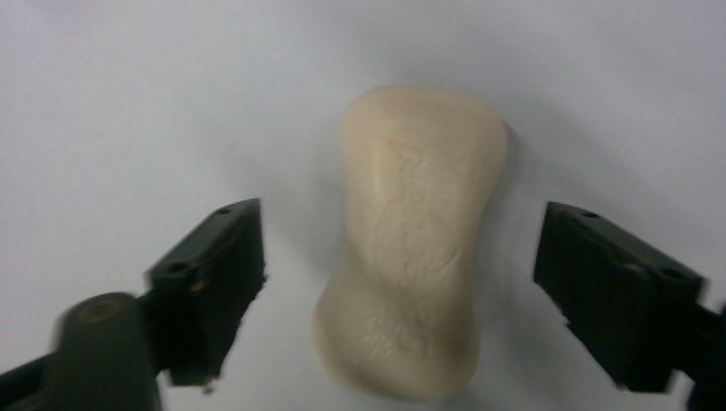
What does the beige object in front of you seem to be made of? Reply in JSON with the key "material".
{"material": "a smooth solid, possibly soap or plastic"}

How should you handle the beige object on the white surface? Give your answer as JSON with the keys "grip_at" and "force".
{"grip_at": "the narrow middle section, from both sides", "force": "gentle but firm, as the smooth surface may slip"}

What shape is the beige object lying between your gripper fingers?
It is shaped like an hourglass or a bone, with a narrower middle and wider, rounded ends.

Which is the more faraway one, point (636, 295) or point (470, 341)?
Point (470, 341).

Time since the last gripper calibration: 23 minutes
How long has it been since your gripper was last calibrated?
It has been 23 minutes since the last gripper calibration.

